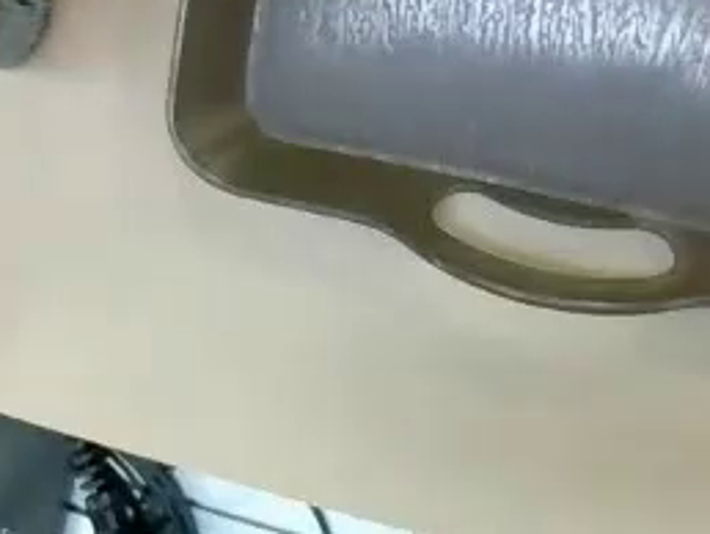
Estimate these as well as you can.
(1) Is the point at (312, 227) more in the foreground than the point at (67, 485)?
a. No
b. Yes
Solution: b
(2) Is the point at (185, 342) more in the foreground than the point at (686, 232)?
a. No
b. Yes
Solution: a
(3) Straight-line distance, the point at (686, 232) to the point at (617, 532)?
a. 0.119 m
b. 0.281 m
c. 0.183 m
d. 0.078 m
Solution: a
(4) How far does the camera sit from the point at (50, 50)?
a. 0.658 m
b. 0.399 m
Solution: b
(5) Can you measure the point at (50, 50) to the point at (185, 342)?
a. 0.062 m
b. 0.135 m
c. 0.295 m
d. 0.028 m
Solution: b
(6) How far away from the viewer does the point at (482, 216) sit?
a. 0.505 m
b. 0.353 m
Solution: b
(7) Along the viewing direction, how far away is the point at (617, 532)?
a. 0.366 m
b. 0.676 m
c. 0.107 m
d. 0.198 m
Solution: a
